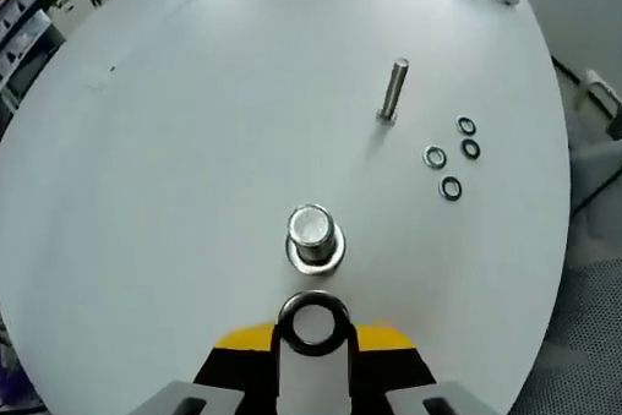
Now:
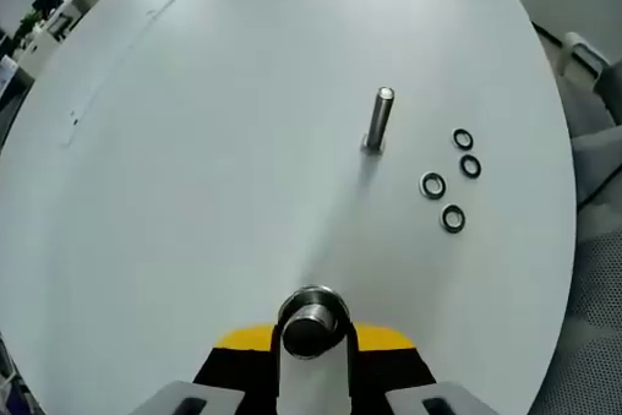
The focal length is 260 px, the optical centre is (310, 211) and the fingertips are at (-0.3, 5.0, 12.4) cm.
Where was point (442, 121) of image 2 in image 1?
[449, 108]
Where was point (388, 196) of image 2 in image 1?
[395, 160]
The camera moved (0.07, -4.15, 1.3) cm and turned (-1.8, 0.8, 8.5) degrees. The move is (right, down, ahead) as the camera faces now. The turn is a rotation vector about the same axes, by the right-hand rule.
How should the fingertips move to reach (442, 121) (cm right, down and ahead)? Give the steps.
In image 1: (449, 108)
Lens distortion: too large to triangulate
Depth by eye ≈ 17.7 cm
Right of the camera ≈ 10.4 cm
Down from the camera ≈ -7.1 cm
Offset = (right, down, depth) - fingertips = (10.4, -7.1, 17.7) - (-0.3, 5.0, 12.4) = (10.7, -12.1, 5.3) cm
Between the fingers? no
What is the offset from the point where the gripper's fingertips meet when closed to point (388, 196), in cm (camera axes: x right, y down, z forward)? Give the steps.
In image 1: (395, 160)
Lens distortion: small
Without the rotation = (395, 160) rotated by (1.8, -0.8, -8.5) degrees = (383, 140)
Shift in y = 140 - 196 = -56 px
Pixels from centre = 140 - 211 = -71 px
Depth = (focal length * move down - pixels from centre * move ahead) / shift = (260 * (-4.15) - (-71) * 1.3) / (-56) = (-1079 - (-92.3)) / (-56) = -986.7 / (-56) = 17.6 cm
Right of the camera ≈ 5.5 cm
Down from the camera ≈ -1.1 cm
Offset = (right, down, depth) - fingertips = (5.5, -1.1, 17.6) - (-0.3, 5.0, 12.4) = (5.8, -6.1, 5.2) cm
Between the fingers? no
